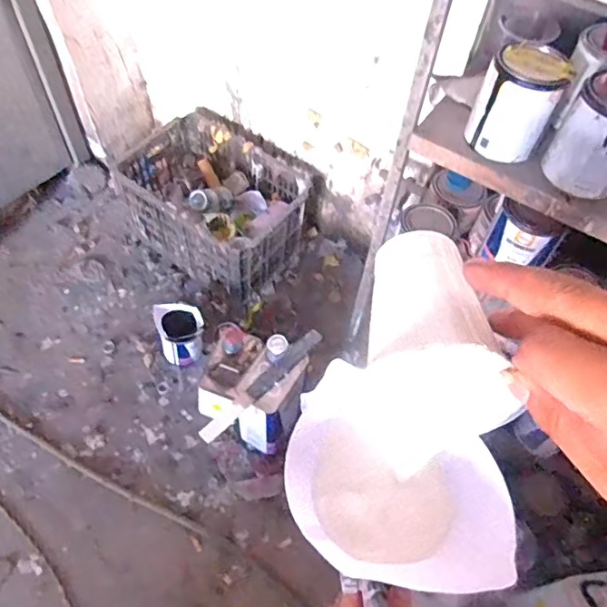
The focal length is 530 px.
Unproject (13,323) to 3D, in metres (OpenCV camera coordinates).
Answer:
(-0.850, 0.057, 1.540)

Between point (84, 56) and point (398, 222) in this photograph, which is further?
point (84, 56)

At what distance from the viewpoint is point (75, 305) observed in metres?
1.596

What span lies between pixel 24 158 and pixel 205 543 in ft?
4.308

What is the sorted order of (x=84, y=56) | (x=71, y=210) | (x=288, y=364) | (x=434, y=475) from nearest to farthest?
(x=434, y=475)
(x=288, y=364)
(x=84, y=56)
(x=71, y=210)

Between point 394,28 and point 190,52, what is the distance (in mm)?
755

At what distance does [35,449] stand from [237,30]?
3.993 ft

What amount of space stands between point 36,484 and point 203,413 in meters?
0.425

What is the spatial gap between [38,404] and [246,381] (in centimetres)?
60.9

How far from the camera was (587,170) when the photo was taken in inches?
28.52

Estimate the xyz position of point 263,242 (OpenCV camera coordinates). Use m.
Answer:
(-0.113, -0.171, 1.477)

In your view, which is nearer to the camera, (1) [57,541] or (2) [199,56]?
(1) [57,541]

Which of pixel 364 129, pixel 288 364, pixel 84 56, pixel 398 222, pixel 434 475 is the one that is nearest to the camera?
pixel 434 475

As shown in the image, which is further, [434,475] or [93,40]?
[93,40]

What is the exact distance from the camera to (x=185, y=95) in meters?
1.711

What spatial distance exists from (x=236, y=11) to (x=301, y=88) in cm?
26.4

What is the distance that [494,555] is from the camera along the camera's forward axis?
278mm

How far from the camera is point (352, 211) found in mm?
1628

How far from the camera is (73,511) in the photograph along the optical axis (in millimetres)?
1265

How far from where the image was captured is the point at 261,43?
138.3 cm

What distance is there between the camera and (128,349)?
1521 millimetres

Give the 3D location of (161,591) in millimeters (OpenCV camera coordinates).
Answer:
(-317, 639, 1211)

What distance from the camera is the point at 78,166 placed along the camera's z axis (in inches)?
72.85
